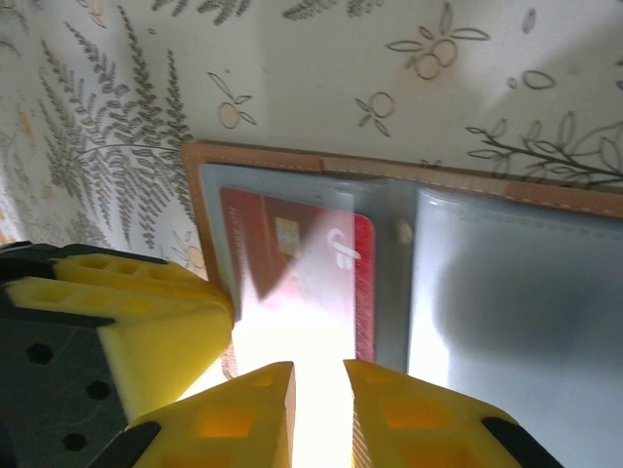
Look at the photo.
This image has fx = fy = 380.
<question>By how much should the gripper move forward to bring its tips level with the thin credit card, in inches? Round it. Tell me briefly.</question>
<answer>It's 1 in.</answer>
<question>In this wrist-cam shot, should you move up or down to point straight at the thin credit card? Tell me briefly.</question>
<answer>In the picture, up.</answer>
